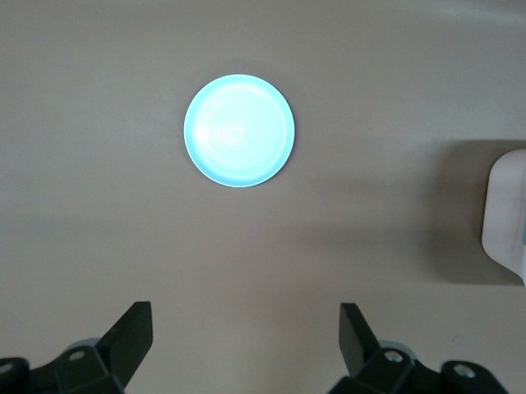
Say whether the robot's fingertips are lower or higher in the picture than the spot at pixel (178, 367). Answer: Higher.
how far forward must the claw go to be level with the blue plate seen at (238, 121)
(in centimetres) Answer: 39.2 cm.
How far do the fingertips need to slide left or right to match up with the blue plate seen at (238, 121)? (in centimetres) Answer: Left: 3.6 cm.
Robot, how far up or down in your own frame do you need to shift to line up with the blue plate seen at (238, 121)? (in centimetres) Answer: Up: 16.3 cm.
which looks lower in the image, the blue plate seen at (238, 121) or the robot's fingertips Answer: The robot's fingertips.
